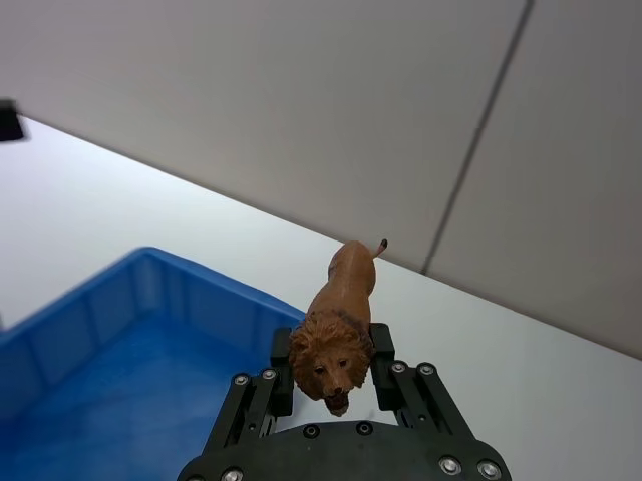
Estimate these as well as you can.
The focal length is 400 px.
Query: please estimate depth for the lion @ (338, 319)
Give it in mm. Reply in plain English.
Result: The lion @ (338, 319) is at a depth of 158 millimetres.
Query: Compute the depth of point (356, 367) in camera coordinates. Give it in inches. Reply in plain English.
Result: Point (356, 367) appears at a camera distance of 6.0 inches.
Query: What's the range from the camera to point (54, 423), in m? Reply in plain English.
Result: In this image, the depth of point (54, 423) is roughly 0.286 metres.
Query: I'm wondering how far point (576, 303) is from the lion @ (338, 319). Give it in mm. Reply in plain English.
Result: The segment joining the lion @ (338, 319) and point (576, 303) has a length of 417 millimetres.
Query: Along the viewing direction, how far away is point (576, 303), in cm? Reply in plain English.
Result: The range from the camera to point (576, 303) is 45.4 centimetres.
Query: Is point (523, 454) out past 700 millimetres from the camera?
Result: no
